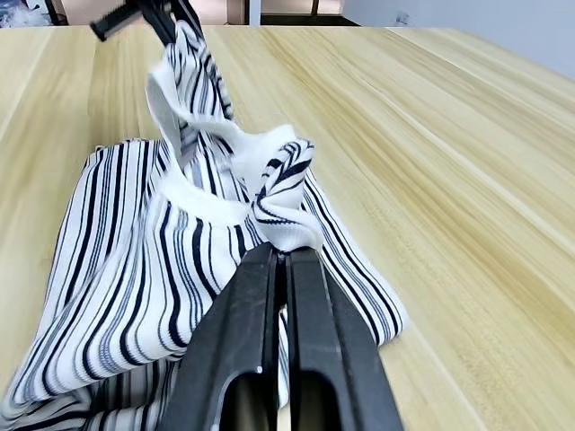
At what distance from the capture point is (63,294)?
0.177 meters

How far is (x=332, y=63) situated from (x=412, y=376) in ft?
1.785

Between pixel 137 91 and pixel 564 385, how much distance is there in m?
0.537

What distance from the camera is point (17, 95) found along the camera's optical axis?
352mm

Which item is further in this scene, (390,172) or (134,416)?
(390,172)

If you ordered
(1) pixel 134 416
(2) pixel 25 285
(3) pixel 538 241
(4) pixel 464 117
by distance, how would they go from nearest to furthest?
(1) pixel 134 416 → (2) pixel 25 285 → (3) pixel 538 241 → (4) pixel 464 117

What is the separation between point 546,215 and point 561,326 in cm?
14.1

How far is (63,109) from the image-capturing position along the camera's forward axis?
1.109ft

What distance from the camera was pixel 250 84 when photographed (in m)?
0.430

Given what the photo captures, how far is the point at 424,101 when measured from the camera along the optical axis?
0.446 metres

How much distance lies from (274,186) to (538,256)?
0.910ft

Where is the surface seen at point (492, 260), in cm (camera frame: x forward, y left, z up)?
(23.7, -17.9, -2.6)

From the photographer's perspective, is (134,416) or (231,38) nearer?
(134,416)

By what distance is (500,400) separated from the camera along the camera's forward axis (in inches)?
6.44

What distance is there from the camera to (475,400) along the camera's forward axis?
0.162 metres

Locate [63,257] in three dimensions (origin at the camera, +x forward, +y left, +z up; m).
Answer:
(0.195, 0.160, -0.019)

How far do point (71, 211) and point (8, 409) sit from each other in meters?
0.146

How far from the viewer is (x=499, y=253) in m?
0.244

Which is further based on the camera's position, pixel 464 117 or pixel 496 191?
pixel 464 117

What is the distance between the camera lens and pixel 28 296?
0.179 metres

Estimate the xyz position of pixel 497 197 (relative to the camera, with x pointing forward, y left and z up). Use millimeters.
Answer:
(297, -230, 36)

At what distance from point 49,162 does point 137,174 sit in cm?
10.3

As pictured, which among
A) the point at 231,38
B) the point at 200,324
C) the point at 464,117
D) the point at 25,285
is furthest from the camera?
the point at 231,38
